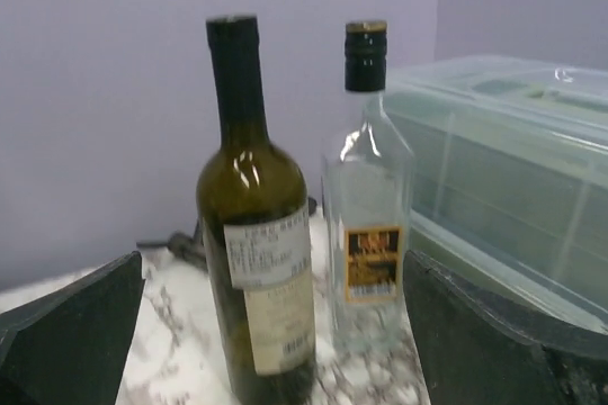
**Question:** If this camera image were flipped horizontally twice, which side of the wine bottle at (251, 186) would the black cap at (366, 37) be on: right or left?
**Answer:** right

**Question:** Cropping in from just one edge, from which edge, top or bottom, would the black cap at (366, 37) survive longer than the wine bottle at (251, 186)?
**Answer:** bottom

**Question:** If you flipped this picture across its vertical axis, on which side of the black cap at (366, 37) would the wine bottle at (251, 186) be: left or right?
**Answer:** right

